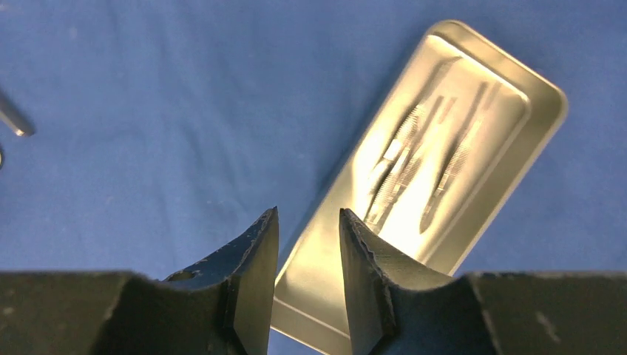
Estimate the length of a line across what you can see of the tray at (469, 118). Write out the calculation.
Physical size ≈ 9.0 cm
Edge pixels: (347, 161), (471, 246)
Size in the image = √((471 - 347)² + (246 - 161)²) = 150 px
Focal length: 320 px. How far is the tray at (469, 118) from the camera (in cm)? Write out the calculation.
Depth = focal length × physical size / size in the image = 320 × 9.0 / 150 = 19.2 cm
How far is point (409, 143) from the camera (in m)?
0.196
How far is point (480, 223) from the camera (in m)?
0.190
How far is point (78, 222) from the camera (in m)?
0.206
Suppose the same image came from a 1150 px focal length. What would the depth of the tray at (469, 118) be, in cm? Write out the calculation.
Depth = focal length × physical size / size in the image = 1150 × 9.0 / 150 = 69.0 cm
